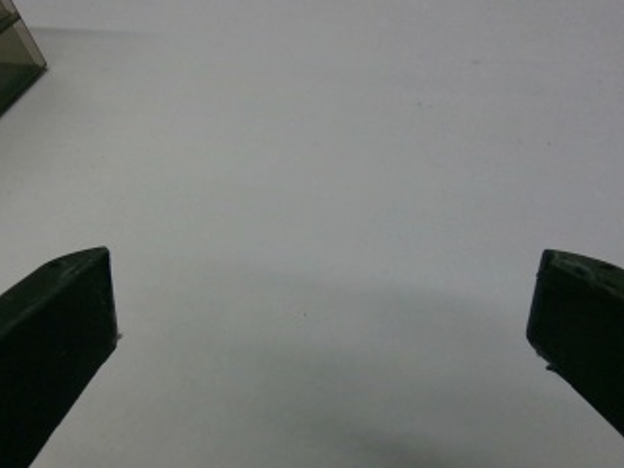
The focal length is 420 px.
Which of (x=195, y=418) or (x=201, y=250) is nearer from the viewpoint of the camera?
(x=195, y=418)

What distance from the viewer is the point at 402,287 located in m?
0.160

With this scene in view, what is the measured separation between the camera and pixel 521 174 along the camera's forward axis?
19.4 centimetres

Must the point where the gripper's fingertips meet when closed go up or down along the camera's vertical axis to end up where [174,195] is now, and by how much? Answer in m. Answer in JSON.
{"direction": "up", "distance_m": 0.026}

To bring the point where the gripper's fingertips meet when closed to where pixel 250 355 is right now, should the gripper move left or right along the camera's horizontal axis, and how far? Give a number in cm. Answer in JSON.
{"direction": "left", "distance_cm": 2.2}

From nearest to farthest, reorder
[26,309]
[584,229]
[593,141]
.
[26,309]
[584,229]
[593,141]

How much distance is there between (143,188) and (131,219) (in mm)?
19

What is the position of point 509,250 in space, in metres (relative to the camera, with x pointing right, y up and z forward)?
(0.076, -0.006, 0.170)

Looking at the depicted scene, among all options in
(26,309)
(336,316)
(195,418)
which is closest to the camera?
(26,309)

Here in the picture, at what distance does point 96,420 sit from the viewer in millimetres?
132

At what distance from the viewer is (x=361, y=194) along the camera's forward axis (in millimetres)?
190

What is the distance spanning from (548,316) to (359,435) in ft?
0.226

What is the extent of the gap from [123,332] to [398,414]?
99 mm

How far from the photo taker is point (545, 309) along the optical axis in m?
0.089

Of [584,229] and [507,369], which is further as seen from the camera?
[584,229]

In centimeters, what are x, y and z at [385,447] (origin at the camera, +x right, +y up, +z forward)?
(2.2, -6.4, 12.7)

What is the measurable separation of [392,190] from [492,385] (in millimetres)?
88

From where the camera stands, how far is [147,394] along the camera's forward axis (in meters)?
0.137

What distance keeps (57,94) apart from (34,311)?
23.5 centimetres

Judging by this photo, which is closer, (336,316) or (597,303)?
(597,303)

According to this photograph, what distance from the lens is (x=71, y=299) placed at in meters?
0.073

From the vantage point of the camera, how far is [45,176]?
0.202 metres

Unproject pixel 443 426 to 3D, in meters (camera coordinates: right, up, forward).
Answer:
(0.040, -0.058, 0.131)

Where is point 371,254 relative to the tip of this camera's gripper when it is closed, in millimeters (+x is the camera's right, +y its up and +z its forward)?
(23, 0, 57)

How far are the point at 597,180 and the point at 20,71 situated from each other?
0.313 metres

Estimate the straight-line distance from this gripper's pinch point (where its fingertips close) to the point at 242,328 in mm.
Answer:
53

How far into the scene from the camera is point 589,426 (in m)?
0.131
